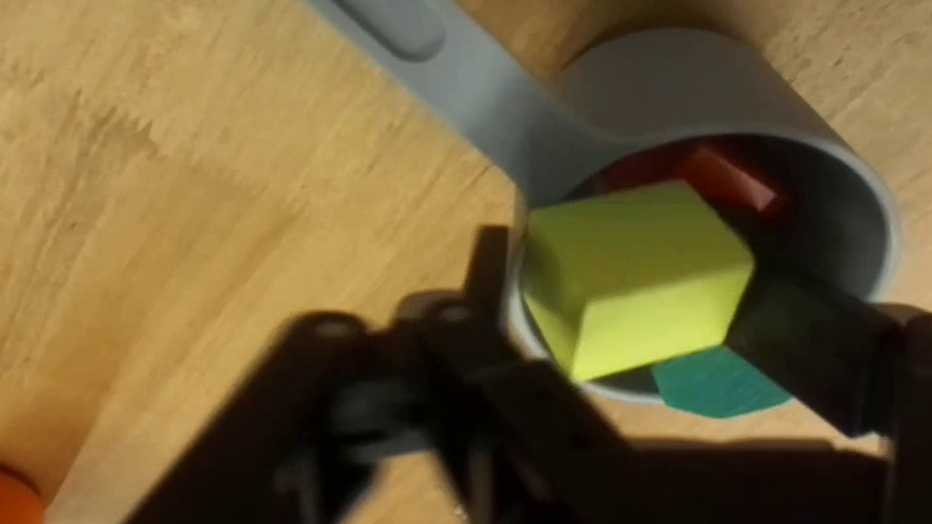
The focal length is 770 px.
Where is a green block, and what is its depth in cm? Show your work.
Location: (639, 264)
Edges: (526, 303), (748, 248)
Size in pixels = √((748 − 526)² + (303 − 248)²) = 229 px
Actual size ≈ 4.5 cm
Depth = focal length × actual size / size in pixels = 770 × 4.5 / 229 = 15.1 cm
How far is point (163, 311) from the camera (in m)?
0.258
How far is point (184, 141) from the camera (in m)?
0.217
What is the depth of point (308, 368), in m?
0.108
